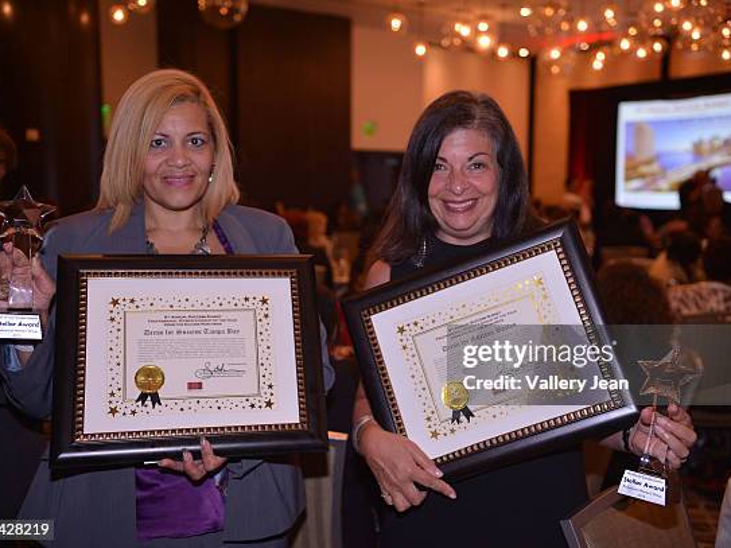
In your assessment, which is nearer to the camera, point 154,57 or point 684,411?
point 684,411

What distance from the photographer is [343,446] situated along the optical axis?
2685mm

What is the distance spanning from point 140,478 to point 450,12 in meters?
13.4

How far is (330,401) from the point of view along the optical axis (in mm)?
3144

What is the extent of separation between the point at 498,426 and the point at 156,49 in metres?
11.9

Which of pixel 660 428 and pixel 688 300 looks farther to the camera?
pixel 688 300

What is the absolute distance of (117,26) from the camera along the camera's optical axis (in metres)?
11.7

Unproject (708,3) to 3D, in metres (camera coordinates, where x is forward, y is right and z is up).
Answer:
(2.41, 1.17, 0.92)

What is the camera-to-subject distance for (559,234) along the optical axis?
1.70 meters

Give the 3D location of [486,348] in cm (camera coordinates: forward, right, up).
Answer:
(173, 29, -18)

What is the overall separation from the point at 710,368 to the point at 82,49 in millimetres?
7858

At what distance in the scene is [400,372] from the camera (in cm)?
174

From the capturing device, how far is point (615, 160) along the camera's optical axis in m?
16.5

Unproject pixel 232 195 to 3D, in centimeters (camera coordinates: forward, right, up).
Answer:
(219, -41, 24)

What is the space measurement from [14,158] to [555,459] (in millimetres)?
2008

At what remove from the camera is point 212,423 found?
1.72 meters

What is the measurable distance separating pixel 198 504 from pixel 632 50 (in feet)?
37.7

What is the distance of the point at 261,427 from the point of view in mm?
1734

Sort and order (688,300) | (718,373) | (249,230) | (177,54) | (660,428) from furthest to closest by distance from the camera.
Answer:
(177,54) > (688,300) > (718,373) > (249,230) > (660,428)

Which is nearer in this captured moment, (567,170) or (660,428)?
(660,428)

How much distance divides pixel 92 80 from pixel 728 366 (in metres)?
7.94

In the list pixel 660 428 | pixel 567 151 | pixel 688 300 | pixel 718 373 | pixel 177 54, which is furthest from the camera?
pixel 567 151

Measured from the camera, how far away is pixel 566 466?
6.23 ft
